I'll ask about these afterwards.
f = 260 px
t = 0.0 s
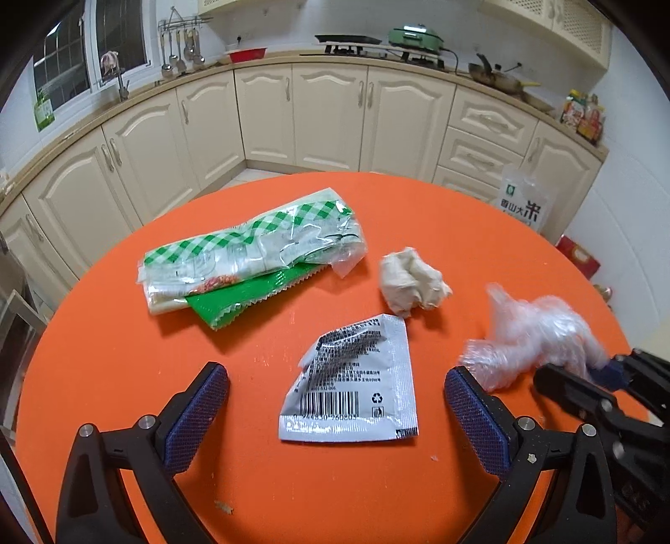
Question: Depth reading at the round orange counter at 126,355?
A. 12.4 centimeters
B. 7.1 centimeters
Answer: A. 12.4 centimeters

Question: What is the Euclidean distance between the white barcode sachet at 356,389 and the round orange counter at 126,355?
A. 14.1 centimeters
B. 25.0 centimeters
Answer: A. 14.1 centimeters

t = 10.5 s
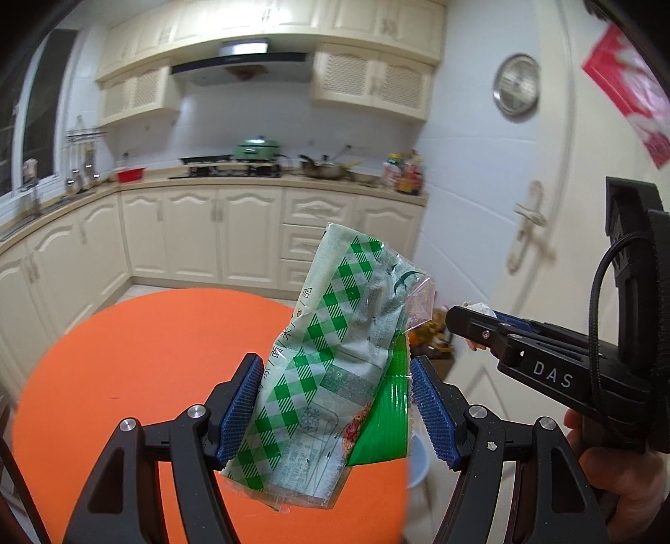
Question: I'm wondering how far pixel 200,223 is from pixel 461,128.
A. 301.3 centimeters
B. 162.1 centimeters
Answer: B. 162.1 centimeters

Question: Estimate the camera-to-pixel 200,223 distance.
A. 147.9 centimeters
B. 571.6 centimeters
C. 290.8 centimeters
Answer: A. 147.9 centimeters

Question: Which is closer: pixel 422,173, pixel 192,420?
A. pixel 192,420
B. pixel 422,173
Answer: A. pixel 192,420

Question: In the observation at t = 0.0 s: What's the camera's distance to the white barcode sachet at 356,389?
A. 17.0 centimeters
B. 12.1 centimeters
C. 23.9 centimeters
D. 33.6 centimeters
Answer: B. 12.1 centimeters

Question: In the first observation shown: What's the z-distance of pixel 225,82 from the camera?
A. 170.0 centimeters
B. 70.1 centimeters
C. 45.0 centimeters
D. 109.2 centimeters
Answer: D. 109.2 centimeters

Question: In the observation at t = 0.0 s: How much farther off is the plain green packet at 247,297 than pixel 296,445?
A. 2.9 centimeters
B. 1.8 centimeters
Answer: A. 2.9 centimeters

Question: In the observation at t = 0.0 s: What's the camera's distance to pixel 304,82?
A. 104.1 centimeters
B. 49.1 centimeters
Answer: A. 104.1 centimeters

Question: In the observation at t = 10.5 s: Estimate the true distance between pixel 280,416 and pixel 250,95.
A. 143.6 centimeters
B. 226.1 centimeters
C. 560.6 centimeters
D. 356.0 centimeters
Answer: B. 226.1 centimeters

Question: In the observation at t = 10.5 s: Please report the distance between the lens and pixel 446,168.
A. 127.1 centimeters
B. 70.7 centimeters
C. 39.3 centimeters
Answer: A. 127.1 centimeters

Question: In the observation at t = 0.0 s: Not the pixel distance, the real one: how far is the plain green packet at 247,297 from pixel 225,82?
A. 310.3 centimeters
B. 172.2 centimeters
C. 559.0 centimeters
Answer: B. 172.2 centimeters

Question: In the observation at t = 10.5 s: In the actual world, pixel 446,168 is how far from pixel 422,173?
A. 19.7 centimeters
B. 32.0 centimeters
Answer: B. 32.0 centimeters

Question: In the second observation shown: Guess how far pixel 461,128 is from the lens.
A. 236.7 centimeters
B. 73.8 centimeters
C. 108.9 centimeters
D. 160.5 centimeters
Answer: C. 108.9 centimeters

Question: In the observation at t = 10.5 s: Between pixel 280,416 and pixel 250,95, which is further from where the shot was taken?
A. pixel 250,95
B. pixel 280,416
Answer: A. pixel 250,95

